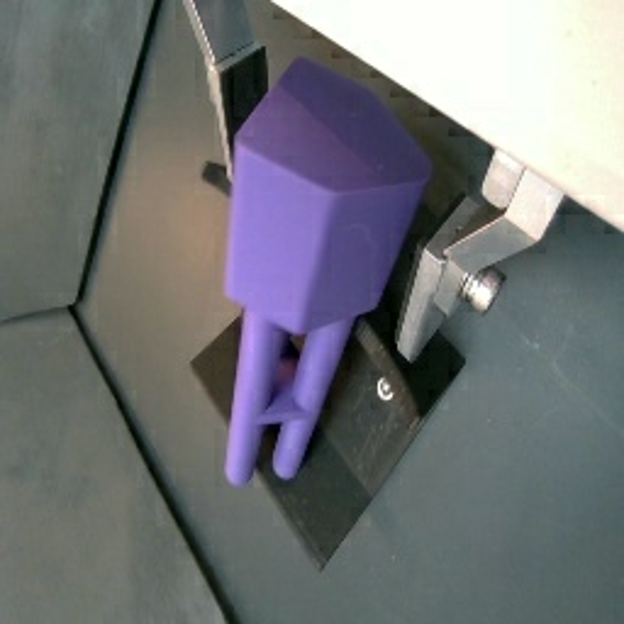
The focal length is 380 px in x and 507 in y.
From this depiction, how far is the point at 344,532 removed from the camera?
203 millimetres

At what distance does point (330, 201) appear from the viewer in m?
0.094

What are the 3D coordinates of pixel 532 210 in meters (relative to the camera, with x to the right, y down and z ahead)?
(0.048, -0.016, 0.080)

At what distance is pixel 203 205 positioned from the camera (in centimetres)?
27.5

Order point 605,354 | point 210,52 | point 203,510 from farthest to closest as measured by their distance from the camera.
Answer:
point 203,510 → point 605,354 → point 210,52

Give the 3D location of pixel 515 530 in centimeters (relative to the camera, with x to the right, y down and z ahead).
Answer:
(10.0, 7.8, 17.8)

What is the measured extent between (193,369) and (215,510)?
0.340 ft

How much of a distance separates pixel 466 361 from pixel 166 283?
0.744 feet

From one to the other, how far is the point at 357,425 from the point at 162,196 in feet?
0.668

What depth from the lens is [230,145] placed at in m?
0.148

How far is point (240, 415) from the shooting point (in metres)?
0.166

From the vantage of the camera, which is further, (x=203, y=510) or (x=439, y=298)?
(x=203, y=510)

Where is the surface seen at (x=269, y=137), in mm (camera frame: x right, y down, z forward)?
(-9, -34, 99)

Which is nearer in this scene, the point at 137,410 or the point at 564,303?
the point at 564,303

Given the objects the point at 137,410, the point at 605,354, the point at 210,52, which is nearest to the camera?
the point at 210,52

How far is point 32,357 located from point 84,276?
0.076 metres

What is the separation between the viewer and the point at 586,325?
6.21 inches

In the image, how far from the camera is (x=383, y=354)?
141mm

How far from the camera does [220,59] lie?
132 mm

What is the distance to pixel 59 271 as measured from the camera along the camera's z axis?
35.9 centimetres

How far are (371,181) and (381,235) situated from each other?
0.54 inches

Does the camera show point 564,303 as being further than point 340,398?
No

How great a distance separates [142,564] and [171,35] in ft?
1.000
